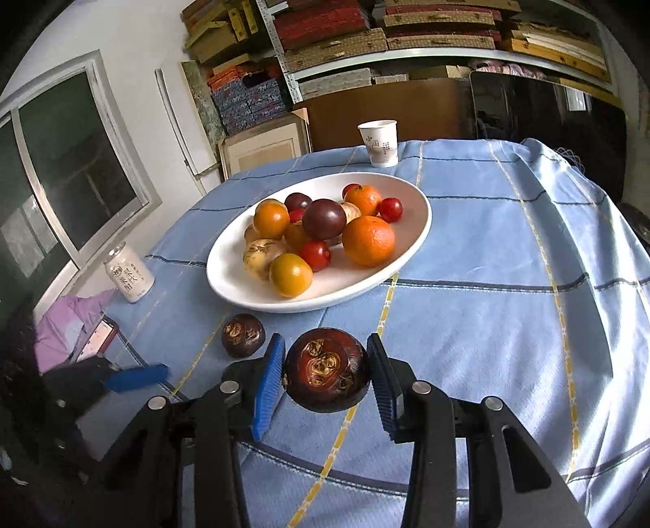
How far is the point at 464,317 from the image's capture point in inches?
6.76

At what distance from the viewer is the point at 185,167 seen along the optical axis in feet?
4.174

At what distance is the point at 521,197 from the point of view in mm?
259

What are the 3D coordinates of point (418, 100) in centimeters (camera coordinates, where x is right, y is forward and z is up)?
(43.9, 92.1, 84.4)

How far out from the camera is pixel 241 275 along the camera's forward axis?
270mm

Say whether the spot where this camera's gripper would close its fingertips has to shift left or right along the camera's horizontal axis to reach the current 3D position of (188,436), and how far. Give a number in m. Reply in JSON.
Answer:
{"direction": "left", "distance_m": 0.047}

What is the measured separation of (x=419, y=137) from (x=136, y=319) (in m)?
1.301

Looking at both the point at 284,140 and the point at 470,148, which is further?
the point at 284,140

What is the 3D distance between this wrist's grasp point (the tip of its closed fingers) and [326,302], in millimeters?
51

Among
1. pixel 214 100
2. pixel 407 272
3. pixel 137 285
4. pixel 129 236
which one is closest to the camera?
pixel 407 272

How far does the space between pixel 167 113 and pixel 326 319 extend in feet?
5.351

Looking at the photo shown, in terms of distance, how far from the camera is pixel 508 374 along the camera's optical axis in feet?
0.418

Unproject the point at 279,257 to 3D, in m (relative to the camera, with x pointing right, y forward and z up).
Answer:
(-0.040, 0.211, 0.017)

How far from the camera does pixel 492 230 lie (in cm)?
23.1

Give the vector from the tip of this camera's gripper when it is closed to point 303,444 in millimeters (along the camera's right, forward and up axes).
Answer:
(-16, 8, -73)

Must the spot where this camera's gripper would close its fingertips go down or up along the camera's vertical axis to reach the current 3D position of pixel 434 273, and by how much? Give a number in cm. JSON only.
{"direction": "up", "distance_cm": 4.0}

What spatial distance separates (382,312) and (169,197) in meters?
1.497

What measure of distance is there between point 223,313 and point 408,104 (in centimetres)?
122.9

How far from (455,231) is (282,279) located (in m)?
0.191

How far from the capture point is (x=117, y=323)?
30.3 centimetres

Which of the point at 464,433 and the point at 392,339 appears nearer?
the point at 464,433

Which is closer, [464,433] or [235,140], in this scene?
[464,433]

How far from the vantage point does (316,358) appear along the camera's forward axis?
0.108 meters

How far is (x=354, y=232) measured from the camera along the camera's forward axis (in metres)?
0.210

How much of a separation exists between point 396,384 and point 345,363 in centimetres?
2.9

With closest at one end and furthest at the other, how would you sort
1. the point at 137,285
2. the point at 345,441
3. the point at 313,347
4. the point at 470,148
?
the point at 313,347 < the point at 345,441 < the point at 137,285 < the point at 470,148

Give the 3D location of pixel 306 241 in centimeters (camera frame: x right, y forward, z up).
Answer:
(-2.0, 24.6, 3.5)
